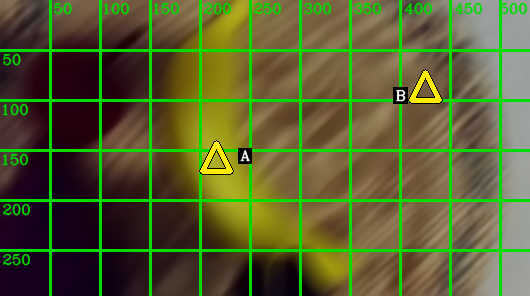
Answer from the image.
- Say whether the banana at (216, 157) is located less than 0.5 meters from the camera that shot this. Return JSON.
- {"result": true}
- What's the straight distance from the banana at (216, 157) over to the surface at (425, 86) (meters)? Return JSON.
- {"result_m": 0.129}
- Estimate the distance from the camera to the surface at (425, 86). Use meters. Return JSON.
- {"result_m": 0.286}
